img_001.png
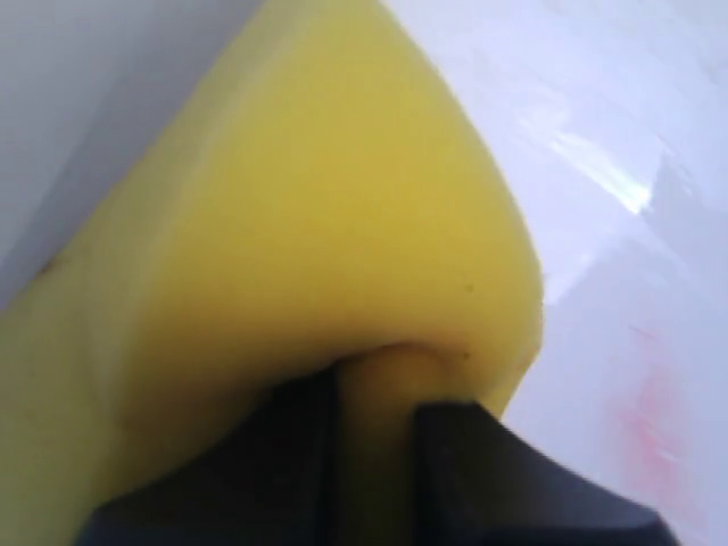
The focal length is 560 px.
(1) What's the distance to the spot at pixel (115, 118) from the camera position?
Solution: 11.1 centimeters
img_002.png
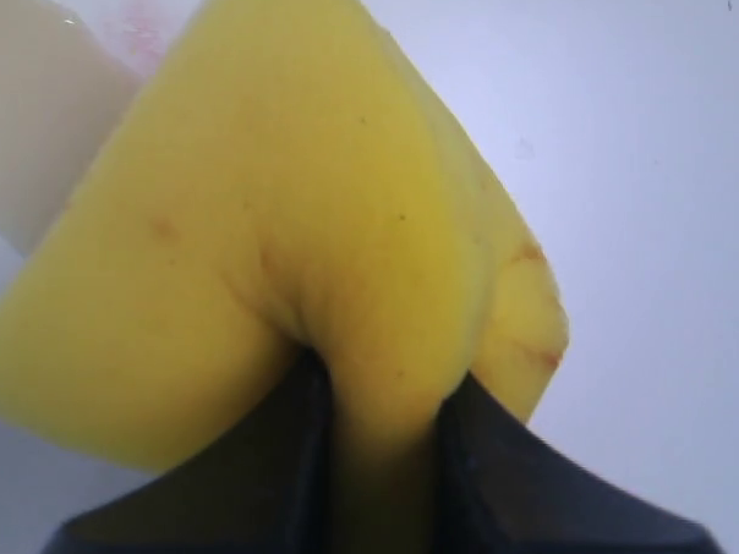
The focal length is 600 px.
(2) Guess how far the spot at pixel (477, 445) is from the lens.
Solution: 8.2 centimeters
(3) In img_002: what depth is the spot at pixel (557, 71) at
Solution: 23.1 centimeters
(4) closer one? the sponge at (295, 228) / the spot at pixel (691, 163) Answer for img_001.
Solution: the sponge at (295, 228)
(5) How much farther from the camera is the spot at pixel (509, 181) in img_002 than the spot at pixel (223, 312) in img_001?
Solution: 13.3 centimeters
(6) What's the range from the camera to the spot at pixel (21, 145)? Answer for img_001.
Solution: 10.9 centimeters
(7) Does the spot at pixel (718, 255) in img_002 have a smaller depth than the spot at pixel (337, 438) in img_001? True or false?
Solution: false
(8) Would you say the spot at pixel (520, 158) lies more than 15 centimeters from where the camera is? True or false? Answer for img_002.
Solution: true
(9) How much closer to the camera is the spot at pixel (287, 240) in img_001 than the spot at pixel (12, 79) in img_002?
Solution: 9.3 centimeters
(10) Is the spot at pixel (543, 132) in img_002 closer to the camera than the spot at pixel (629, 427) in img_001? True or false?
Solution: false
